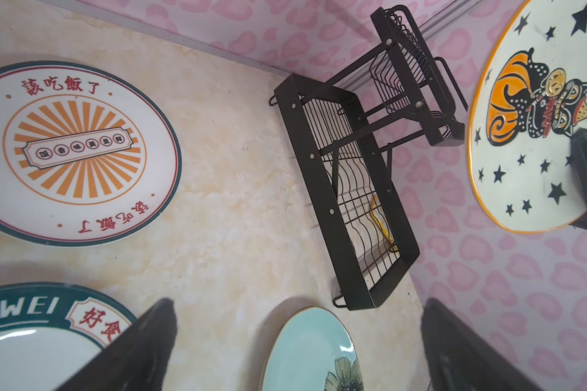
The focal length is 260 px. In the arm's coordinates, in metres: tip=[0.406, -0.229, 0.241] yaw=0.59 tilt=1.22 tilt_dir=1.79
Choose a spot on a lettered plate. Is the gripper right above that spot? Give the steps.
Lettered plate: pixel (18, 337)
Going straight down, the gripper lands at: (108, 341)
Error right in the picture ~ -0.061 m
Error up in the picture ~ 0.001 m
Picture right, in the arm's axes = (cos(yaw), sin(yaw)) = (cos(0.59), sin(0.59)) = (0.831, 0.556)
Picture up, in the arm's axes = (-sin(yaw), cos(yaw)) = (-0.556, 0.831)
Move = error right * picture right + error up * picture up = -0.061 * (0.831, 0.556) + 0.001 * (-0.556, 0.831) = (-0.051, -0.033) m
Target = tip + move = (0.406, -0.229) + (-0.051, -0.033) = (0.355, -0.262) m
Length of the move = sqrt((-0.051)**2 + (-0.033)**2) = 0.061 m
Lined up (within 0.02 m)? 0.061 >= 0.02, so no
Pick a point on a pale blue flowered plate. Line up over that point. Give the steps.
Pale blue flowered plate: pixel (312, 366)
Going straight down, the gripper lands at: (108, 341)
Error right in the picture ~ 0.264 m
Error up in the picture ~ -0.024 m
Picture right, in the arm's axes = (cos(yaw), sin(yaw)) = (cos(0.59), sin(0.59)) = (0.831, 0.556)
Picture up, in the arm's axes = (-sin(yaw), cos(yaw)) = (-0.556, 0.831)
Move = error right * picture right + error up * picture up = 0.264 * (0.831, 0.556) + (-0.024) * (-0.556, 0.831) = (0.233, 0.127) m
Target = tip + move = (0.406, -0.229) + (0.233, 0.127) = (0.639, -0.102) m
Length of the move = sqrt(0.233**2 + 0.127**2) = 0.265 m
Already lined up (within 0.02 m)? 0.265 >= 0.02, so no
